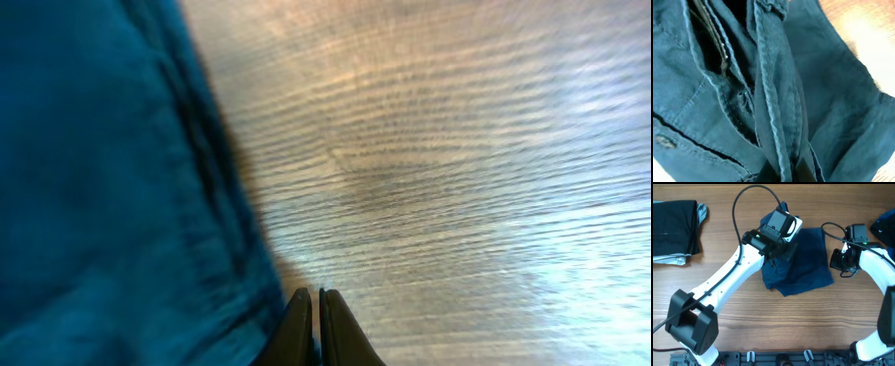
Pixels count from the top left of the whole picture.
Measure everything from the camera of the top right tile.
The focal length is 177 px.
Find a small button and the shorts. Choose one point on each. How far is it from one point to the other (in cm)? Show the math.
Small button: pixel (665, 142), depth ≈ 20.7 cm
Shorts: pixel (722, 81), depth ≈ 21.8 cm
Offset in the image plane ≈ 9.7 cm
Depth offset = 21.8 − 20.7 = 1.1 cm
Total distance = √(offset in the image plane² + depth offset²) = √(9.7² + 1.1²) = 9.8 cm
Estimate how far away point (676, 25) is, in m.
0.223
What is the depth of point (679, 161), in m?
0.212
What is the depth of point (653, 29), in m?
0.222
